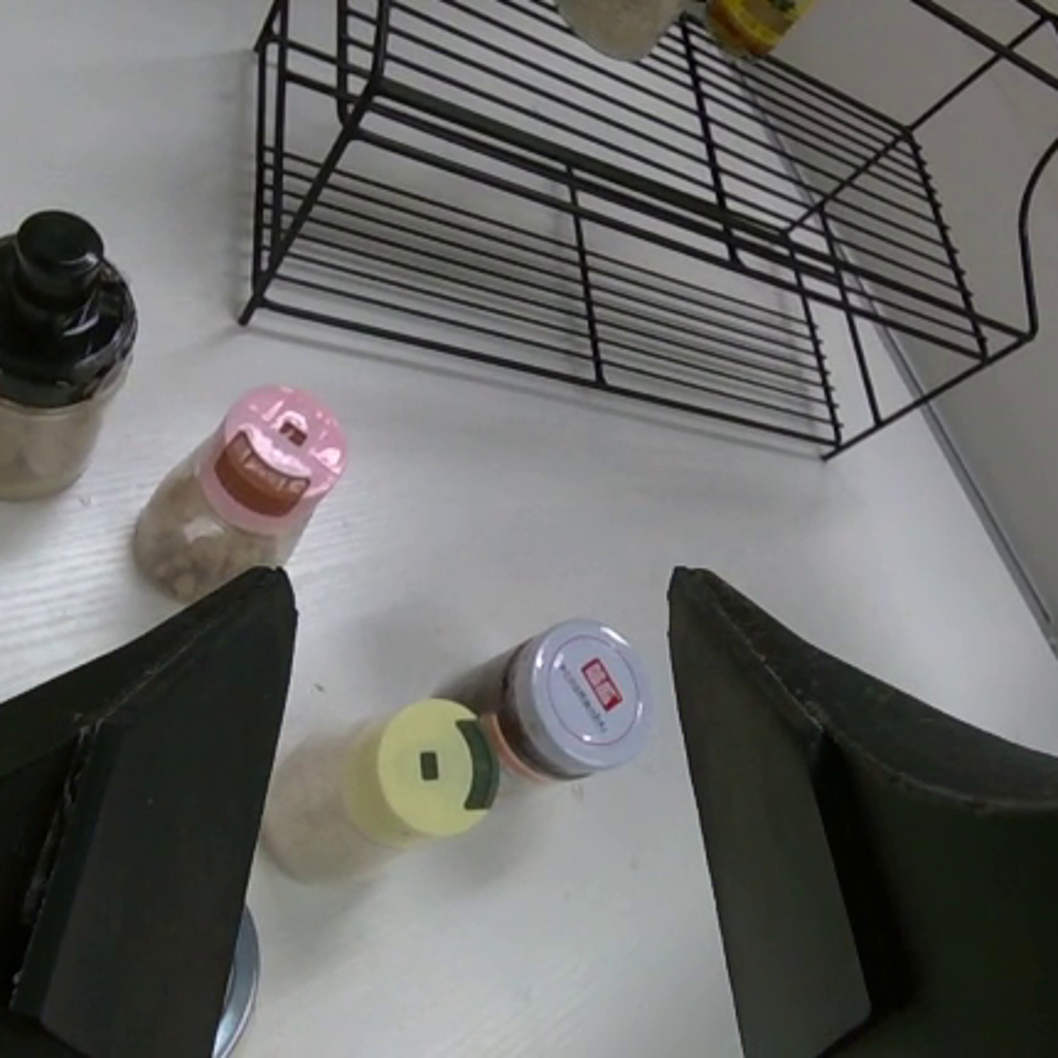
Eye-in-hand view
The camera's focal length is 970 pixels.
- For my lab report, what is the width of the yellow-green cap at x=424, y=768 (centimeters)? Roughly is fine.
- About 5 centimeters, judging by the image.
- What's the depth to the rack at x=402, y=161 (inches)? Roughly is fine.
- Estimated at 24 inches.
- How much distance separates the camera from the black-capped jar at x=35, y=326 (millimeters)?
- I'd say 314 millimeters.
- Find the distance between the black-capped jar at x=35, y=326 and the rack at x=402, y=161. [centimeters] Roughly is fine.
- 33 centimeters
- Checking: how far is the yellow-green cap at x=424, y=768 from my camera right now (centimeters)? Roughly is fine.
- Around 33 centimeters.
